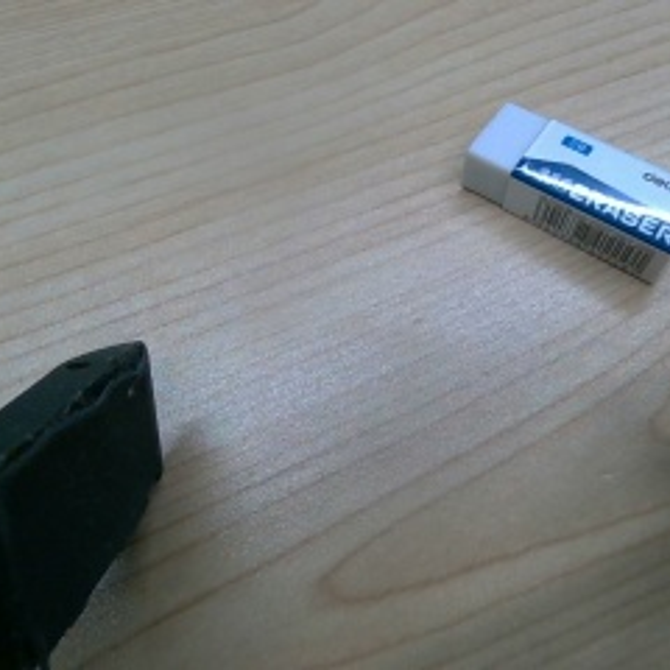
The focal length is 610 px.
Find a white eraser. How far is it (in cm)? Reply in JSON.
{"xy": [593, 194], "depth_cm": 11.1}
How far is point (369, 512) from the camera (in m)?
0.096
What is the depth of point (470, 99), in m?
0.138
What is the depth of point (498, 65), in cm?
14.4
